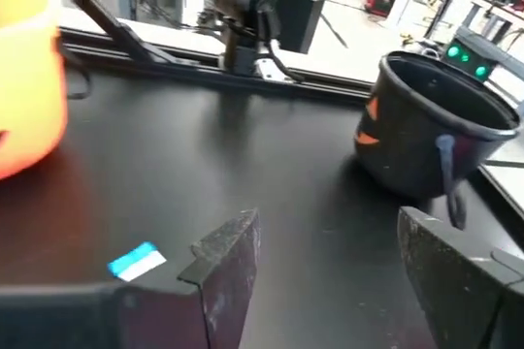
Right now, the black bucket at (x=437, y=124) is 0.25 metres from the gripper tips.
